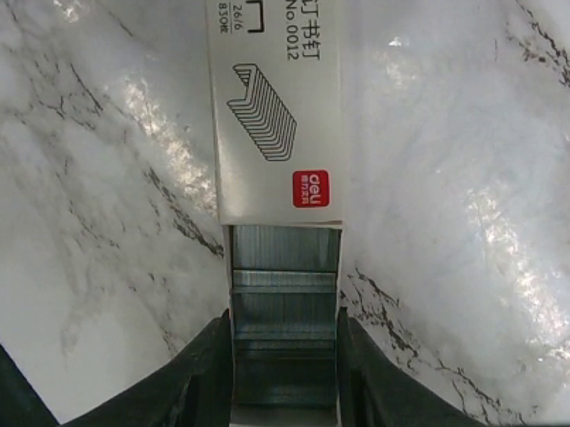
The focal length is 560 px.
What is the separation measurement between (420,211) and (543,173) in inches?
1.28

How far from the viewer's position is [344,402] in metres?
0.116

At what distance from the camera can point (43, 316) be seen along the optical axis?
159 mm

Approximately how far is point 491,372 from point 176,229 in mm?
95

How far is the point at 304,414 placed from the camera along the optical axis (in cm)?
13.9

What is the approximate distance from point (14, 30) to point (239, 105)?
6.7 cm

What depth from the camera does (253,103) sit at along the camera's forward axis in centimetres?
12.9

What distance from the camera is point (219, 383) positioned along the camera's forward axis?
0.386 ft

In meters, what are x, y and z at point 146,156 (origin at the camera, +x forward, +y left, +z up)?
(0.150, 0.037, 0.015)

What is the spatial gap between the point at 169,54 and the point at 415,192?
0.237 ft

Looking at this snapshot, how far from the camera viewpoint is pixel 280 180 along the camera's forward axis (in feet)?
0.427

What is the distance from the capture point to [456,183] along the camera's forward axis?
142mm

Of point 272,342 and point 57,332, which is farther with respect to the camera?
point 57,332

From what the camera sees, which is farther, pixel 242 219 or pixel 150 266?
pixel 150 266

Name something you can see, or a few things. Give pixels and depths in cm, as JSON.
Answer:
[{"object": "white staple box", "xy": [276, 85], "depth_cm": 12.8}, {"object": "marble bench", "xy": [559, 127], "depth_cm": 13.8}, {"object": "staples", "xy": [285, 276], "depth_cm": 13.7}]

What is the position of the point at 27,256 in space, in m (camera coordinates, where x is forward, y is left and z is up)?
(0.157, 0.072, -0.012)

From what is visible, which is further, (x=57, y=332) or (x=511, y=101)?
(x=57, y=332)

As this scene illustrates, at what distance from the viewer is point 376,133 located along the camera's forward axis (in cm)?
14.3
